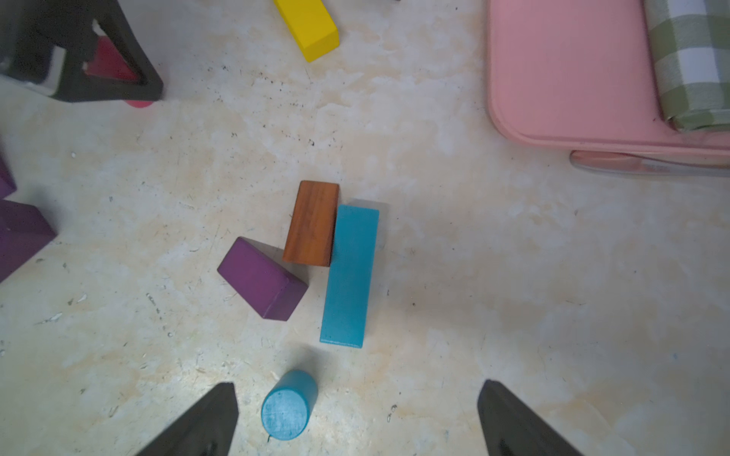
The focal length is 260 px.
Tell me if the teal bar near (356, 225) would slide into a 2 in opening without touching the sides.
Yes.
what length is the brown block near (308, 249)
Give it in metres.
0.057 m.
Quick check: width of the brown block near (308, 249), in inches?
1.2 in.
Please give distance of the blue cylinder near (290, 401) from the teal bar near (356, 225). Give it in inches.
4.3 in.
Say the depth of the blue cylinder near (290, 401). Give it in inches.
6.0 in.
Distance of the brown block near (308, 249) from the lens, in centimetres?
17.0 cm.
